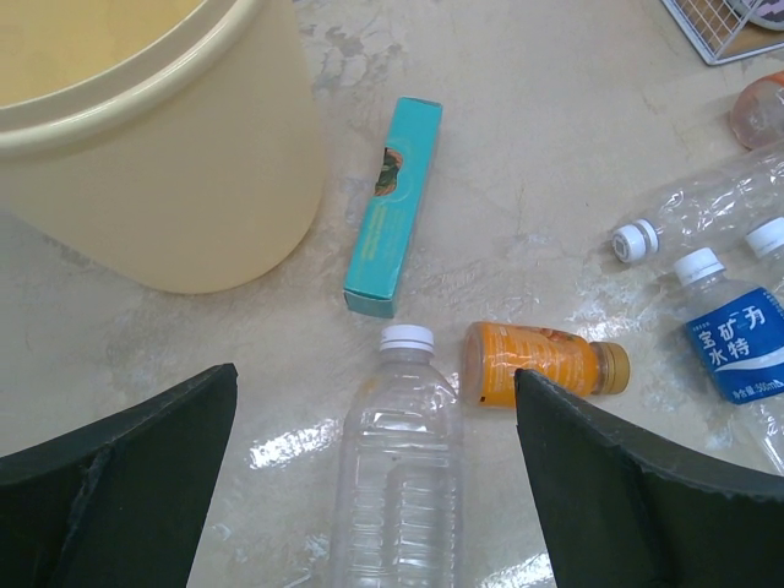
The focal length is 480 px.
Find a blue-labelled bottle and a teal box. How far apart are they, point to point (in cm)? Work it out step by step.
Blue-labelled bottle: pixel (736, 317), depth ≈ 33.8 cm
Teal box: pixel (371, 284), depth ≈ 36.1 cm
Offset across the image ≈ 26.4 cm
Depth offset = 36.1 - 33.8 = 2.3 cm
Distance = √(offset across the image² + depth offset²) = √(26.4² + 2.3²) = 26.5 cm
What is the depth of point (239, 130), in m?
0.250
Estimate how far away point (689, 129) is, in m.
0.460
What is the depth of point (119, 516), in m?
0.085
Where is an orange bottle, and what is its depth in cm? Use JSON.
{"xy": [496, 349], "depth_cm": 33.0}
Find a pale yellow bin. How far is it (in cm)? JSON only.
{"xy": [162, 147], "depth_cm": 22.2}
